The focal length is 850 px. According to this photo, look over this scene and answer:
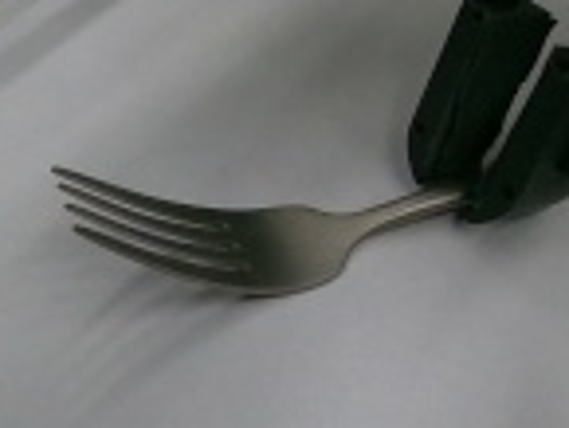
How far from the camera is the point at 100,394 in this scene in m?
0.151

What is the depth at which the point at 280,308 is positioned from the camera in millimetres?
170

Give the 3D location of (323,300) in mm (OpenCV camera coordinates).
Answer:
(8, 18, 173)

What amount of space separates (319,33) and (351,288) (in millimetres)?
91

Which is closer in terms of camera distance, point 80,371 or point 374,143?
point 80,371

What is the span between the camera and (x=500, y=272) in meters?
0.184

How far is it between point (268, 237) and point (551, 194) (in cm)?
6.0

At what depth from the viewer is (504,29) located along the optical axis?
0.584ft

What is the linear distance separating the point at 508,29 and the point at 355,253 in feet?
0.180

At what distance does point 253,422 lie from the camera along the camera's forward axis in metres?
0.151

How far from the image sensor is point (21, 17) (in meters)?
0.230

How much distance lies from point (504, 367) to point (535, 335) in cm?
1.2

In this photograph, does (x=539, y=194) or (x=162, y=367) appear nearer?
(x=162, y=367)

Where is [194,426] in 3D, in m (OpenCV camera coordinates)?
(-0.016, 0.038, 0.149)

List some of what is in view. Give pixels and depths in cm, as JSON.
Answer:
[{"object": "fork", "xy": [268, 241], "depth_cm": 17.9}]

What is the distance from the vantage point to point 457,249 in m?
0.188

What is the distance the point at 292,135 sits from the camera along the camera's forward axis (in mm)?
209

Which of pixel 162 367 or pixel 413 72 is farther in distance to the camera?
pixel 413 72
